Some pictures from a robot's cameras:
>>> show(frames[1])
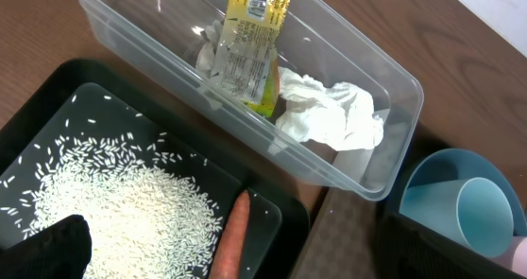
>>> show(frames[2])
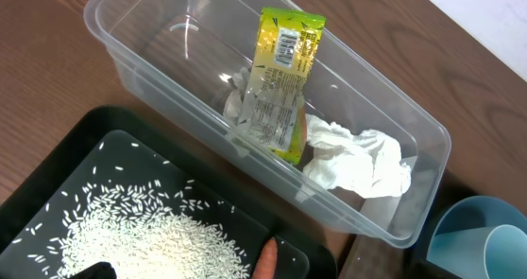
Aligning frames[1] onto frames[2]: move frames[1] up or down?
Down
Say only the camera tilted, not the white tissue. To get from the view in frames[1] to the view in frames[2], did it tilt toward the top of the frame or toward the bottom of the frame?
Toward the top of the frame
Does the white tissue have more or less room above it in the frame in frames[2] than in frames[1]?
More
